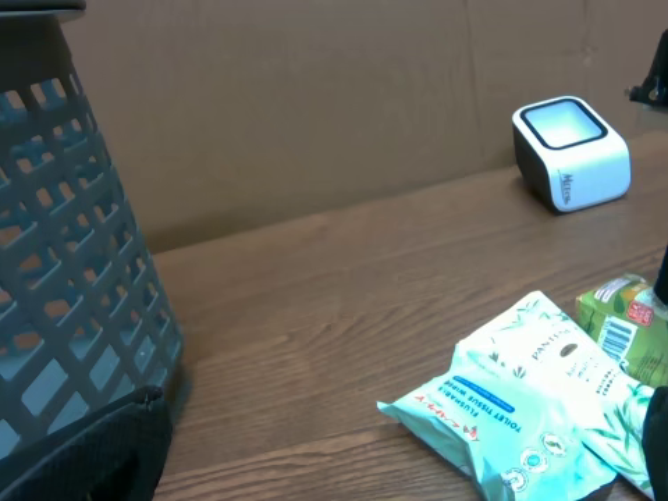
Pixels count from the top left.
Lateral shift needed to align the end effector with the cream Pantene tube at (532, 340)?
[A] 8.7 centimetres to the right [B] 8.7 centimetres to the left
A
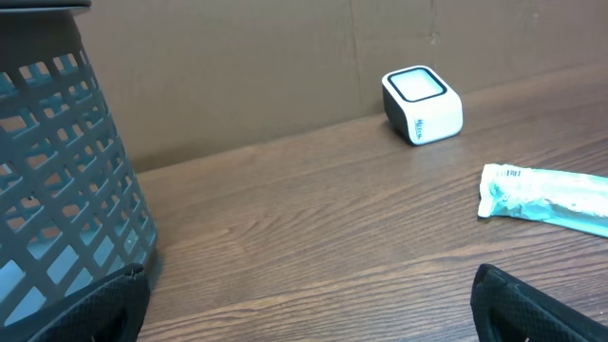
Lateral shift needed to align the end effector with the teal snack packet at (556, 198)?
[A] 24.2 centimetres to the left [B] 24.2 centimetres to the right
B
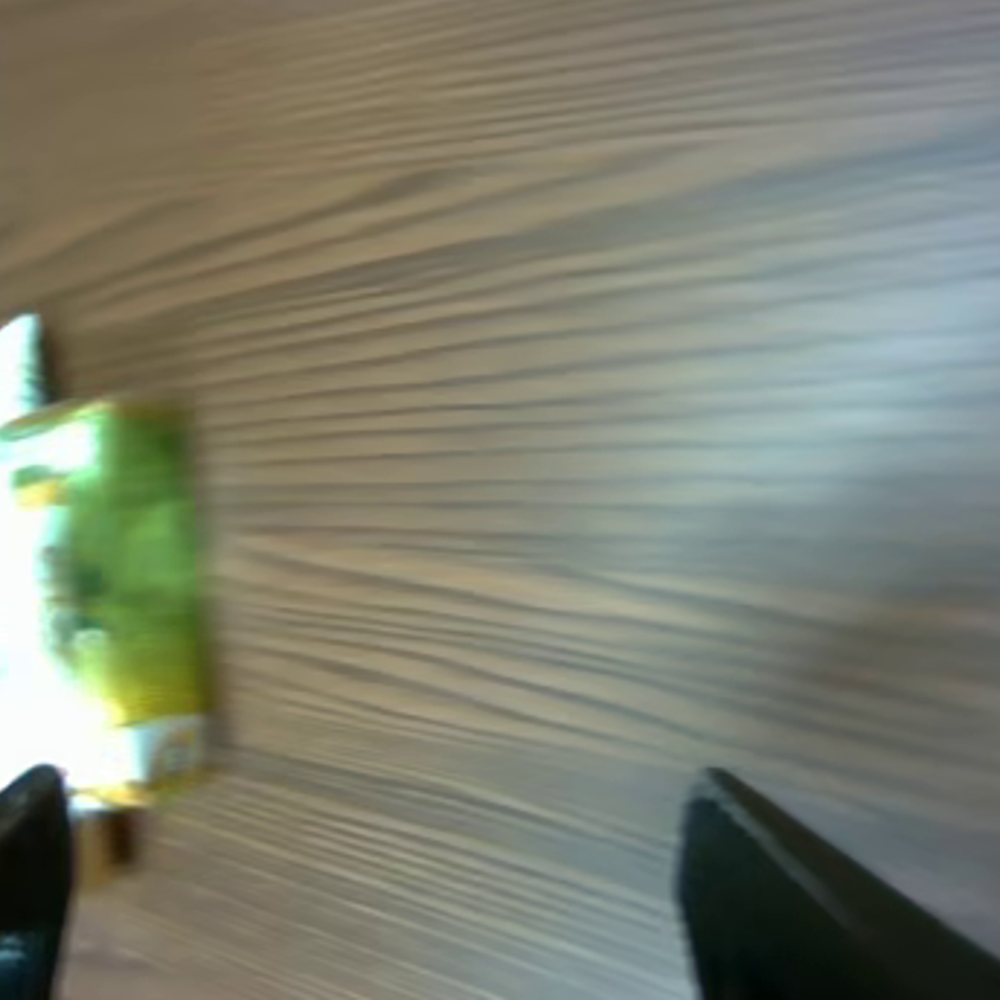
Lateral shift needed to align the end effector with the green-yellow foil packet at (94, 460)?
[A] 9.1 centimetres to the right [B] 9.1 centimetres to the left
B
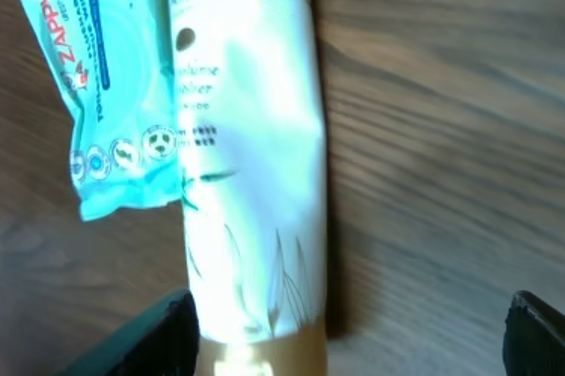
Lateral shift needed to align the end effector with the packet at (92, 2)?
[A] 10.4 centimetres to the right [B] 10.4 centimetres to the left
B
